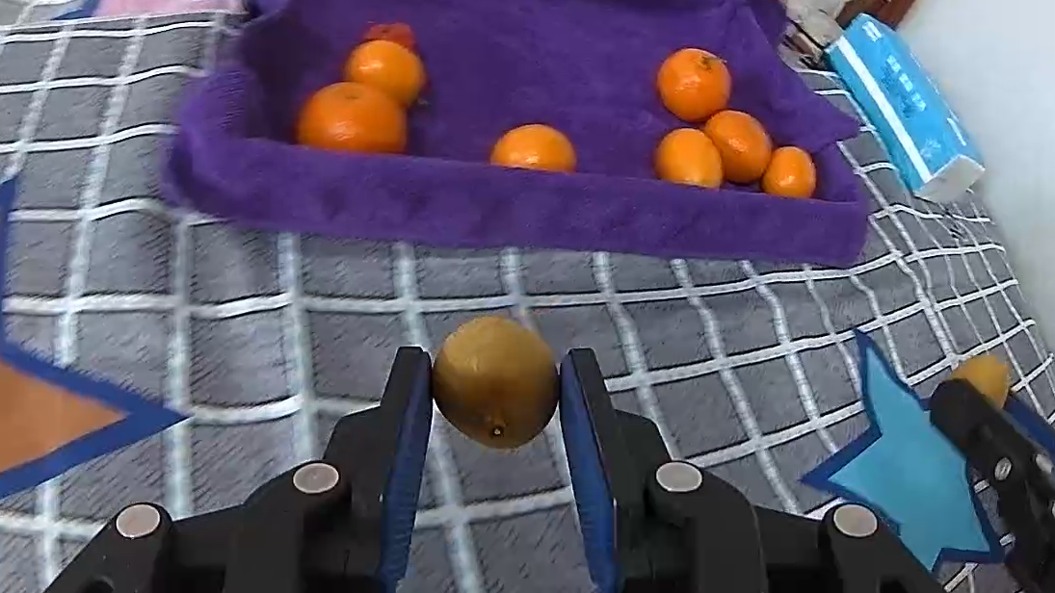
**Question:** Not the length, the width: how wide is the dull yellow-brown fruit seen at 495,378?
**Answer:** 26 millimetres.

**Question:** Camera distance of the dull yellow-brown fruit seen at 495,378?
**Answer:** 110 millimetres.

